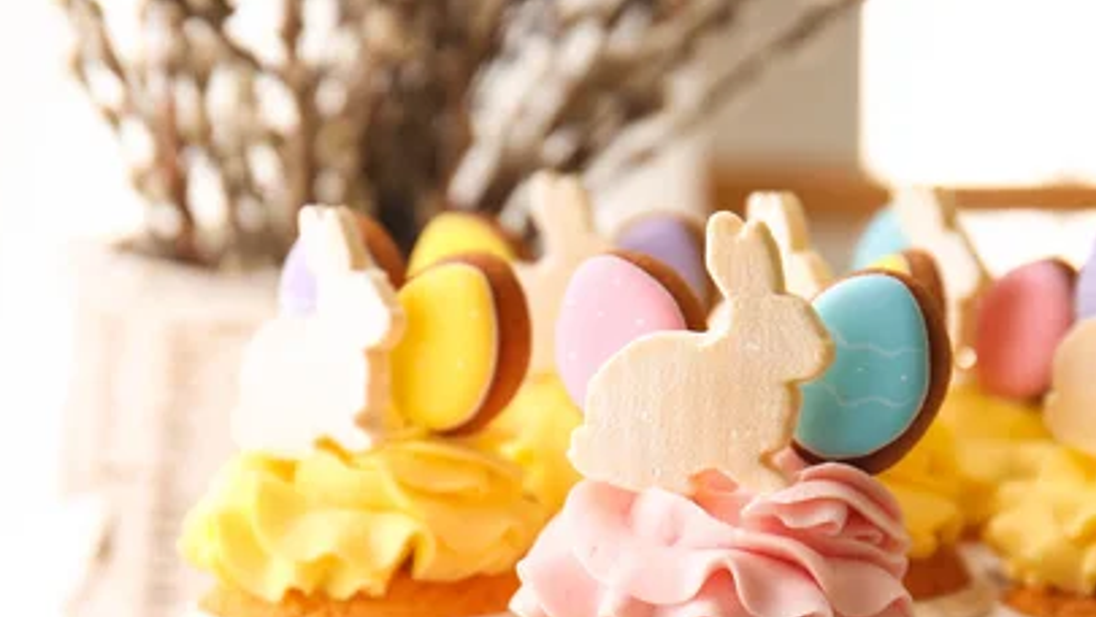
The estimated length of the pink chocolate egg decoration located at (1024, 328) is 1.1 inches.
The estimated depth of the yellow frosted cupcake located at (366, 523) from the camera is 19.7 inches.
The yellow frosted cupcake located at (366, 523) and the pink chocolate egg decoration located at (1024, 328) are 5.5 inches apart.
